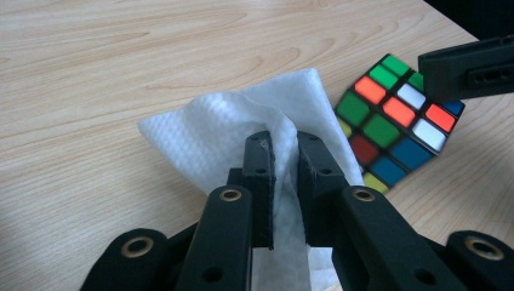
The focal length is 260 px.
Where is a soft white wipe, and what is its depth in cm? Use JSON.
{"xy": [199, 133], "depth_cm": 10.4}
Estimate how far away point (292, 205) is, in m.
0.08
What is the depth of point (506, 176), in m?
0.21
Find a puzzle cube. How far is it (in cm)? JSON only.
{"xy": [397, 126], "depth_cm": 13.3}
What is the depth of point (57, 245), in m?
0.12
